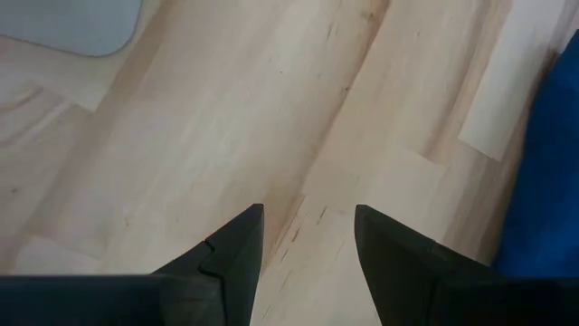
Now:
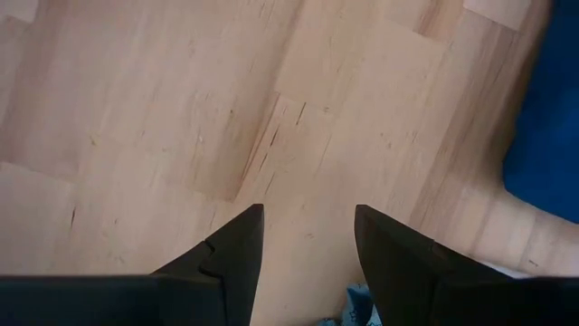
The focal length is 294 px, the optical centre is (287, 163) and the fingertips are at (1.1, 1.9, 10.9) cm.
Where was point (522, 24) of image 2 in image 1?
[503, 157]
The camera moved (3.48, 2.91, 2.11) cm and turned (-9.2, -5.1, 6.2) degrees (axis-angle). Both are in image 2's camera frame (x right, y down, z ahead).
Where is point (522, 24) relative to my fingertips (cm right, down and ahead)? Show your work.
Same point in image 1: (503, 157)
Lens distortion: small
Without the rotation = (503, 157) rotated by (9.2, 5.1, -6.2) degrees = (547, 80)
Parallax in y = 80 − 24 = 56 px
Pixels from centre = 80 − 163 = -83 px
Depth = (focal length × move down − pixels from centre × move ahead) ÷ parallax = (294 × 2.91 − (-83) × 2.11) ÷ 56 = (855.54 − (-175.13)) ÷ 56 = 1030.67 ÷ 56 = 18.4 cm
Right of the camera ≈ 14.9 cm
Down from the camera ≈ -8.8 cm
Offset = (right, down, depth) − fingertips = (14.9, -8.8, 18.4) − (1.1, 1.9, 10.9) = (13.8, -10.7, 7.5) cm
Would the fingertips close on that exact spot? no
